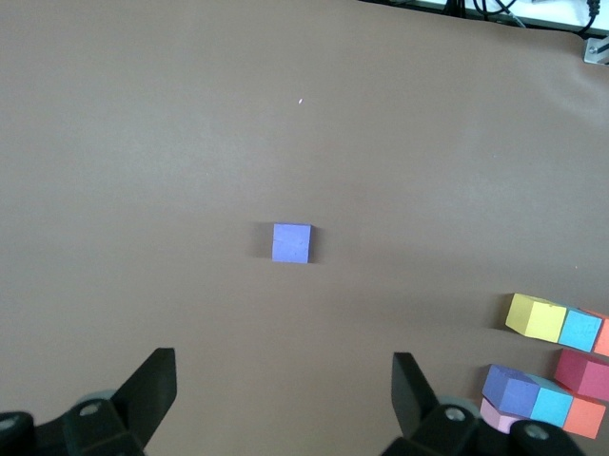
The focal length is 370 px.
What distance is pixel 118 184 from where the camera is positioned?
25.61 inches

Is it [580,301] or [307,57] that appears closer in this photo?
[307,57]

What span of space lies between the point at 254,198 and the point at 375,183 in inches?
8.52

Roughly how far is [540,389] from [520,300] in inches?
6.04

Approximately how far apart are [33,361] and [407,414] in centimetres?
78.8

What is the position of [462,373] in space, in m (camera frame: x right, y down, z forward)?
(0.292, 0.267, 0.689)

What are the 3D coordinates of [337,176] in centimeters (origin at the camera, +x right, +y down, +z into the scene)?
(5.3, -9.9, 65.5)

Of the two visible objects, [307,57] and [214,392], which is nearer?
[307,57]

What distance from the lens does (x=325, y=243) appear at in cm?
66.4

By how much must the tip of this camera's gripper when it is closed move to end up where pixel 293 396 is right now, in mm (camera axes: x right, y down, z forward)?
(-16, 246, 522)

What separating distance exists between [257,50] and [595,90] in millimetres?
601

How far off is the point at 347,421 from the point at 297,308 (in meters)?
0.239

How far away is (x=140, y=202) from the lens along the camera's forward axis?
0.654 metres

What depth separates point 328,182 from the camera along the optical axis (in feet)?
2.151

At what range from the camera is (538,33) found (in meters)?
0.640

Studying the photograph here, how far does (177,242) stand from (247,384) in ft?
0.959

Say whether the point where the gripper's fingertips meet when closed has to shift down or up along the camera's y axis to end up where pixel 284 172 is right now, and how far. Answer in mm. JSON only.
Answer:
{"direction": "up", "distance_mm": 168}

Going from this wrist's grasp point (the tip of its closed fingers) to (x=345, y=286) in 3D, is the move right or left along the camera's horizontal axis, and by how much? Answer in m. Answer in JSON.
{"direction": "right", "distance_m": 0.080}

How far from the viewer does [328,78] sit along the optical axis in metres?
0.641

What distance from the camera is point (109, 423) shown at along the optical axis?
98 mm

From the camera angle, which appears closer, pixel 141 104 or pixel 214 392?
pixel 141 104

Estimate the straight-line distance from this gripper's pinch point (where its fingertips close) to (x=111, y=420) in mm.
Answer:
78

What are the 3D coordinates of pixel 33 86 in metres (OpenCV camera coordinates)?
(-0.476, -0.253, 0.635)

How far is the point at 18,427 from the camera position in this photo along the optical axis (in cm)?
9.5

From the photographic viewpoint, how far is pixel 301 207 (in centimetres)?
65.9
